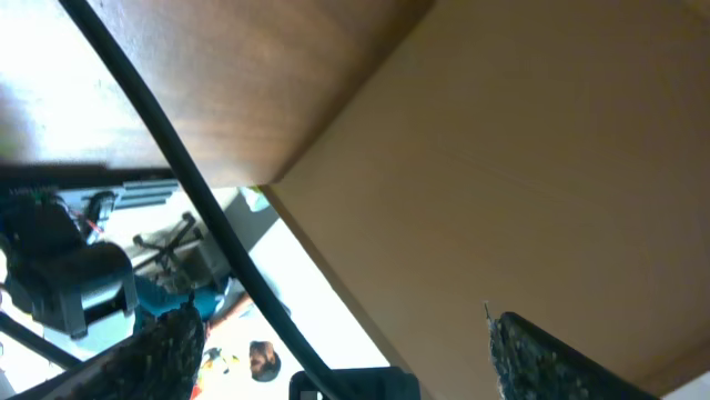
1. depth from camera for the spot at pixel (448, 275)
About 76.9 centimeters.
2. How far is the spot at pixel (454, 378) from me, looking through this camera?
77.4 centimeters.
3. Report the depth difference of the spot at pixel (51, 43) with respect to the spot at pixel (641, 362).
-34.1 centimeters.
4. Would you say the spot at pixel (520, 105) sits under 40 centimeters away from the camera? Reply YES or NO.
NO.
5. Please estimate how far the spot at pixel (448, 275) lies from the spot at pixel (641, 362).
Close to 36.5 centimeters.
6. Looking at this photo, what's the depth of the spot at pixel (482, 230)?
Depth: 74.0 centimeters.
